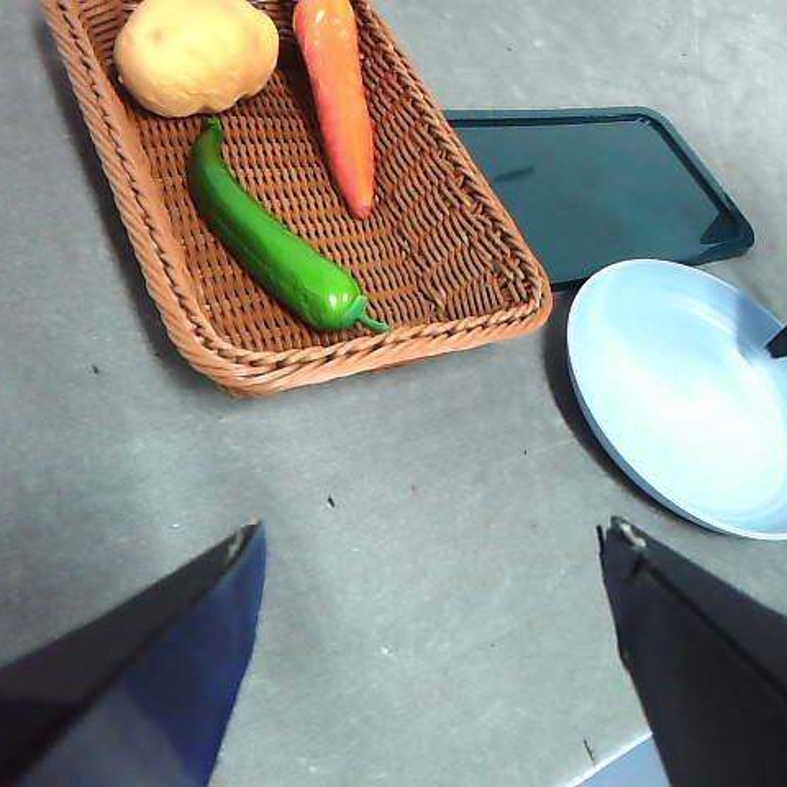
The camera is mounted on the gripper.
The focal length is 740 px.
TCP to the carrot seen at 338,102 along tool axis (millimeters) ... 346
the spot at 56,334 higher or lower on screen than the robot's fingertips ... higher
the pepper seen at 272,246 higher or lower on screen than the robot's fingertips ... higher
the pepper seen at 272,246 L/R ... left
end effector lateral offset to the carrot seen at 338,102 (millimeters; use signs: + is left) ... 56
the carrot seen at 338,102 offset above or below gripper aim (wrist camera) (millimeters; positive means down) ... -79
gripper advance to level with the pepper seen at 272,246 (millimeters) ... 249
